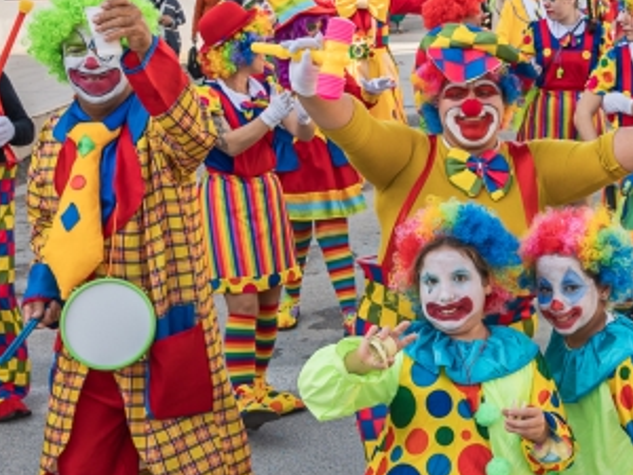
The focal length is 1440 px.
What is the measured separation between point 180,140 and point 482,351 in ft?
5.11

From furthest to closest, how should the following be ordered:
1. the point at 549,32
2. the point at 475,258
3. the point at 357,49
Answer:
the point at 549,32 > the point at 357,49 > the point at 475,258

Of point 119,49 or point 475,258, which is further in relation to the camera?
point 119,49

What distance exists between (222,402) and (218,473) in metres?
0.23

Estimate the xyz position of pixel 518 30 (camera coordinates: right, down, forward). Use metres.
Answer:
(1.13, -1.16, 8.15)

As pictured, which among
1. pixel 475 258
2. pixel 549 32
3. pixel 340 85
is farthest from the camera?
pixel 549 32

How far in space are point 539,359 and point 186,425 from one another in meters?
1.46

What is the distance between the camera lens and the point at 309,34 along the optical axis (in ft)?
23.7

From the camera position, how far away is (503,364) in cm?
338

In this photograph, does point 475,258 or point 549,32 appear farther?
point 549,32

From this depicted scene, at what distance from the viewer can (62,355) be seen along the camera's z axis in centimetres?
452

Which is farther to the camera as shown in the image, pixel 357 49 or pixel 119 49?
pixel 357 49

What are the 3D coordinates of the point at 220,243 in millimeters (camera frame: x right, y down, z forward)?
(-406, 31, 6377)

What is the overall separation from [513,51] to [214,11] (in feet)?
8.52

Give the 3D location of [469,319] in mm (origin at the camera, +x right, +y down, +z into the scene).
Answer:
(358, 192, 3375)

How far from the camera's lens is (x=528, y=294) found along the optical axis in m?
3.53

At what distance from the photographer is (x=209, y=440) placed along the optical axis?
4.63 m

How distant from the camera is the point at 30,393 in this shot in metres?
7.64

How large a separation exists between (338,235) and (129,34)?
2.90 metres

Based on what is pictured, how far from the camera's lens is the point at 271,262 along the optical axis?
21.3ft

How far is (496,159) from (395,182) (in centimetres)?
32

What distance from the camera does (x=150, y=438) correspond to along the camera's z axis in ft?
14.9

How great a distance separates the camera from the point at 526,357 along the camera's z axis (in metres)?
3.42
